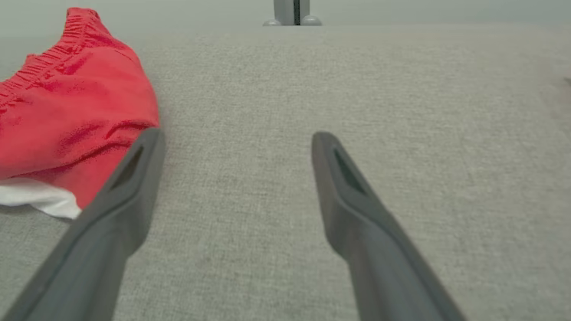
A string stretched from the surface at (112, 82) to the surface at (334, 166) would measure 7.0 inches.
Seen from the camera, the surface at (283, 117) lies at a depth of 9.9 inches.
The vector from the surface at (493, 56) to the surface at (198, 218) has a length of 10.4 inches.
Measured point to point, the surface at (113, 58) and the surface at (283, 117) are 4.9 inches apart.
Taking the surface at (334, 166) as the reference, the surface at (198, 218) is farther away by 3.9 inches.
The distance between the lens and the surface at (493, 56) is 12.2 inches.
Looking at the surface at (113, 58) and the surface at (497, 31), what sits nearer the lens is the surface at (113, 58).
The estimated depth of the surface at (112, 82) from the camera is 8.6 inches.
